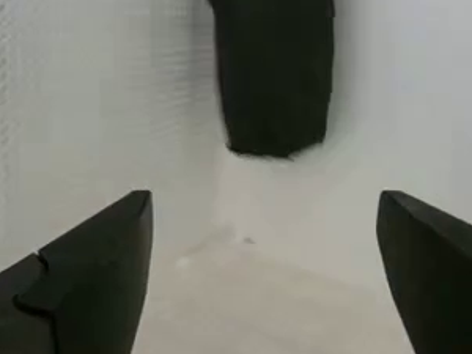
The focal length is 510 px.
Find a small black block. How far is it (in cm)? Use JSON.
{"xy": [279, 3], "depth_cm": 18.1}
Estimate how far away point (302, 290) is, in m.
0.247
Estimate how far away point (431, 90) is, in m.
0.199
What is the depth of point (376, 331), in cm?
23.0
